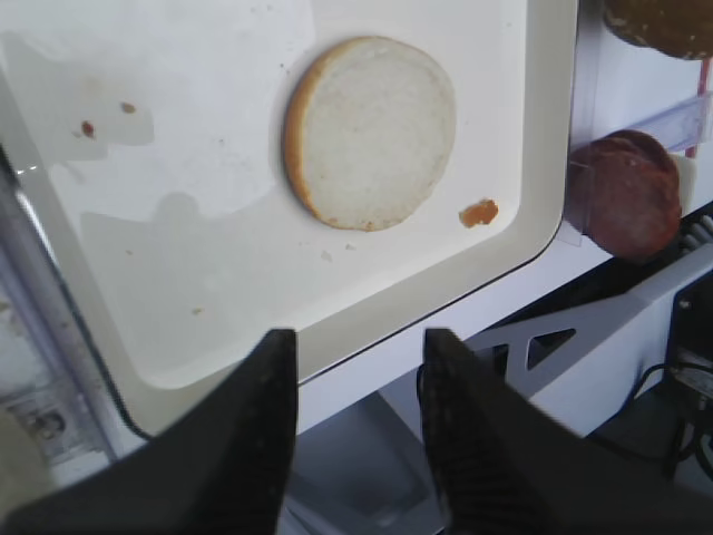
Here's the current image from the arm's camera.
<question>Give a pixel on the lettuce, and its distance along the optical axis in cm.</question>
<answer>Not found.</answer>
<question>Distance of pixel (179,26) from the lens in cm?</question>
<answer>Approximately 19.1 centimetres.</answer>
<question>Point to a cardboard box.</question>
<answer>Not in view.</answer>
<question>What's the camera's distance to the stained white tray @ (202,223) in cm?</question>
<answer>Approximately 22.3 centimetres.</answer>
<question>What's the camera's distance to pixel (599,271) in cm?</question>
<answer>Approximately 46.0 centimetres.</answer>
